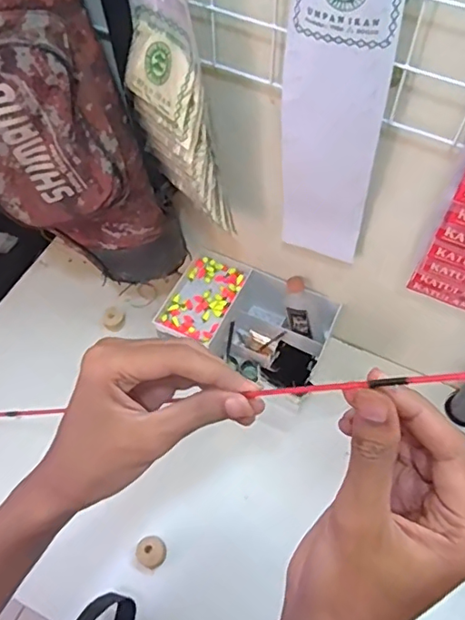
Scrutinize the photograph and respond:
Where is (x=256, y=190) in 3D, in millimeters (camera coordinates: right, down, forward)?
(29, -145, 645)

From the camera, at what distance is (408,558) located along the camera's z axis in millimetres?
236

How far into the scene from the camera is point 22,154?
0.54 m

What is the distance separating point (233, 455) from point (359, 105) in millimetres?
475

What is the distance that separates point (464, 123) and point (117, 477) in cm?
37.6

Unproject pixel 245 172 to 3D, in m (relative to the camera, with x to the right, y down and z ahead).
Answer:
(0.016, -0.163, 0.628)

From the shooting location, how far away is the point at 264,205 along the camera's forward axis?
2.170ft

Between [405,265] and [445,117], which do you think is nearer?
[445,117]

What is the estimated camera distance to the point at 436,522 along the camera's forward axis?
241 mm

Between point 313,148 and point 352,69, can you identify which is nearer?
point 352,69

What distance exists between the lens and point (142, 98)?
1.734ft

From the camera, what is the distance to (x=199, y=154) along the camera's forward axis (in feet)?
1.78

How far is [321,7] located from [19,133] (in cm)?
30.7

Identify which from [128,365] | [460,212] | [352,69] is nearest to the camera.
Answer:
[128,365]

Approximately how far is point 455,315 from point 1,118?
0.55 meters

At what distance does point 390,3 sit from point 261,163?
25.4 centimetres

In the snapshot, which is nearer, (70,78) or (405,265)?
(70,78)

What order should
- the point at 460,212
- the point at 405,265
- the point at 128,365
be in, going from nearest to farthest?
the point at 128,365 < the point at 460,212 < the point at 405,265

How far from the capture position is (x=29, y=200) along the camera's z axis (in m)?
0.59

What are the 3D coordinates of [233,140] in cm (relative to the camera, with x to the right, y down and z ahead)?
(0.2, -18.9, 59.0)

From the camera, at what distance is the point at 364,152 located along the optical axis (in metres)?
0.50

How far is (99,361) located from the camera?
29.7 cm

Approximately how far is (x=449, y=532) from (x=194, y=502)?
1.737 feet
